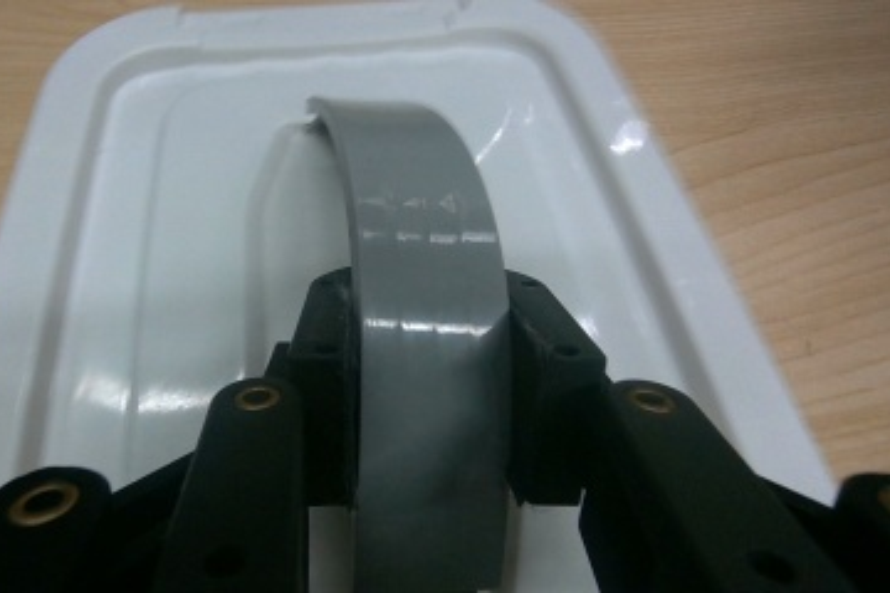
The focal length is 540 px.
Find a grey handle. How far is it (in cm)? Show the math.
Position in the image: (423, 322)
Endpoints: (359, 349), (504, 335)
Span in pixels = sqrt((504 - 359)^2 + (349 - 335)^2) = 146 px
True span ≈ 2.3 cm
Distance = focal length * true span / span in pixels = 540 * 2.3 / 146 = 8.5 cm
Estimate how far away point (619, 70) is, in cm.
17.7
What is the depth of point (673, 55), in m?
0.181
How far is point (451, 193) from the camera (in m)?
0.095
